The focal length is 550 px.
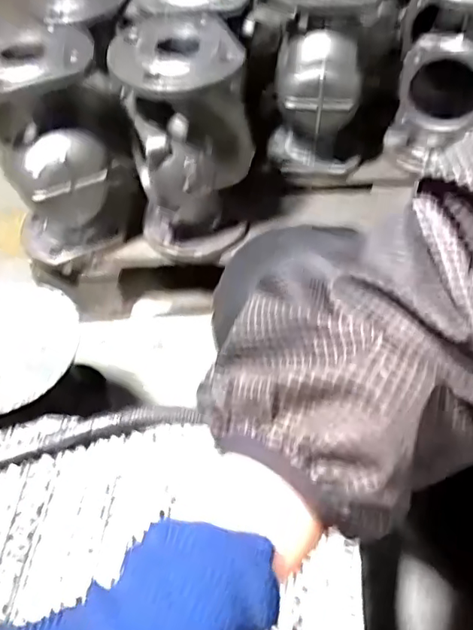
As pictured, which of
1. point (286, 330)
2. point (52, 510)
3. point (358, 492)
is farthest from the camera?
point (52, 510)

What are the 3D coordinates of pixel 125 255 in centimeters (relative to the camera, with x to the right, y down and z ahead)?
(-16.7, -9.0, 82.5)

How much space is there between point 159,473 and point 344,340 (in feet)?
1.258

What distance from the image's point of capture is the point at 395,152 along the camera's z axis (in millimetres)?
959

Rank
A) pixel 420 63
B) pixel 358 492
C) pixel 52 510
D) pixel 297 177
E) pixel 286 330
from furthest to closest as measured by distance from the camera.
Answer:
pixel 297 177, pixel 420 63, pixel 52 510, pixel 286 330, pixel 358 492

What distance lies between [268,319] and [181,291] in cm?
70.3

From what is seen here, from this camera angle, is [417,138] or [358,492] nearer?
[358,492]

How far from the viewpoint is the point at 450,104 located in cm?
86.3

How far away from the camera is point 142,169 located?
0.778 m

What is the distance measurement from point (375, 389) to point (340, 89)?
27.44 inches

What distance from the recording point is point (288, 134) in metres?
0.928

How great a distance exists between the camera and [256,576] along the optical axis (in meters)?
0.174

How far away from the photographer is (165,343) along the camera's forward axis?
0.880m

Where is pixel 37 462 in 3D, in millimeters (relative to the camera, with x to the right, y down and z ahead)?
(-198, 146, 546)

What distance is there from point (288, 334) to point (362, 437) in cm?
5.0

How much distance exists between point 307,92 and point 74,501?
0.615m

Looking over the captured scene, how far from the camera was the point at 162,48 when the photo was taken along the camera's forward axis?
24.22 inches

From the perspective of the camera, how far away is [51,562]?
48.6 cm

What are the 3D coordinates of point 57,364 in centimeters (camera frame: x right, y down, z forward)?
(-18.3, 5.1, 56.2)

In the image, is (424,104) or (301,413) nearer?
(301,413)

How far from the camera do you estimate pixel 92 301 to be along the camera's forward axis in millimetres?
888

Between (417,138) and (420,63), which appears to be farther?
(417,138)

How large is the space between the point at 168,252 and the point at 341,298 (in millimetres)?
603
